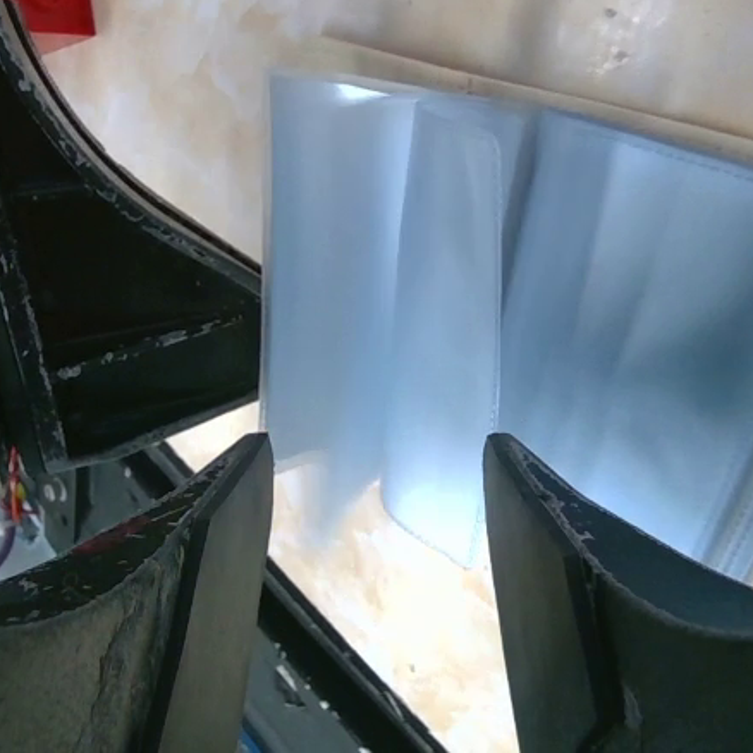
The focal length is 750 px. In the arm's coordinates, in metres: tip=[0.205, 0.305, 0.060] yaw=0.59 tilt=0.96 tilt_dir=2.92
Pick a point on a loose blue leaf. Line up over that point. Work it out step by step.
Loose blue leaf: at (442, 324)
Going straight down, the gripper lands at: (439, 425)
Gap right in the image ≈ 0.002 m
Gap up in the image ≈ 0.023 m
Image right, in the arm's axes = (cos(yaw), sin(yaw)) = (cos(0.59), sin(0.59)) = (0.831, 0.556)
Image up, in the arm's axes = (-sin(yaw), cos(yaw)) = (-0.556, 0.831)
Move = gap right × image right + gap up × image up = 0.002 × (0.831, 0.556) + 0.023 × (-0.556, 0.831) = (-0.011, 0.020) m
Target = tip + move = (0.205, 0.305) + (-0.011, 0.020) = (0.194, 0.325) m
Distance to move = √((-0.011)² + 0.020²) = 0.023 m
Already lined up (within 0.02 m)? 0.023 ≥ 0.02, so no
